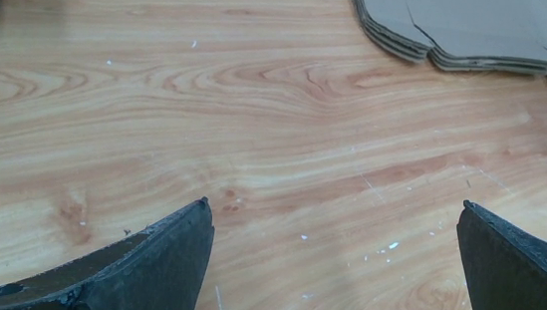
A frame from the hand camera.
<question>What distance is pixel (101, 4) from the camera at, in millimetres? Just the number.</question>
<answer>345</answer>
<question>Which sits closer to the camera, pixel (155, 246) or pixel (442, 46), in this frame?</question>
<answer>pixel (155, 246)</answer>
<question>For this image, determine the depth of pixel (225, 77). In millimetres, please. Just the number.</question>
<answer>344</answer>
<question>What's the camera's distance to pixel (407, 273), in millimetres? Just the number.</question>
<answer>302</answer>
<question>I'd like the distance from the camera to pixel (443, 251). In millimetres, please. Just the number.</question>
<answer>319</answer>
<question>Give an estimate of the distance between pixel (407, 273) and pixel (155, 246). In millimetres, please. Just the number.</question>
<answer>240</answer>
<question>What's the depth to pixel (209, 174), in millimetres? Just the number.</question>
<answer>300</answer>
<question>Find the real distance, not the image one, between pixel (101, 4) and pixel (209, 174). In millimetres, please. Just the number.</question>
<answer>159</answer>
